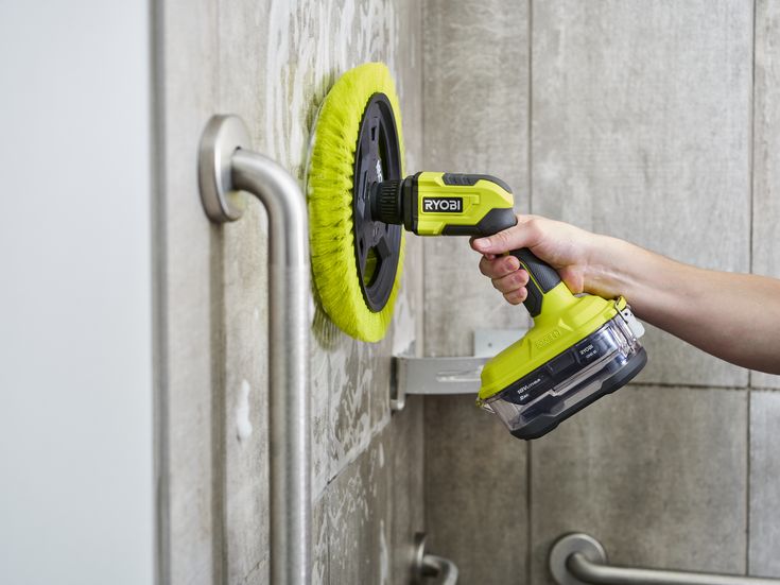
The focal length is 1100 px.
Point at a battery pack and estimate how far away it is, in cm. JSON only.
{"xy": [571, 380], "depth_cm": 96.8}
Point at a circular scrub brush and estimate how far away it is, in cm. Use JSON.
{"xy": [347, 207], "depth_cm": 90.9}
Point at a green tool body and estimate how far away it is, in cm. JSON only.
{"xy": [560, 316], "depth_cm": 98.1}
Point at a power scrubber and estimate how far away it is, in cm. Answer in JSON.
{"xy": [447, 207], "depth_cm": 93.5}
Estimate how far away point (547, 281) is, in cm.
99.4
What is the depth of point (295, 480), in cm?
71.6
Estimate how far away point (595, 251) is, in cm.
114.2
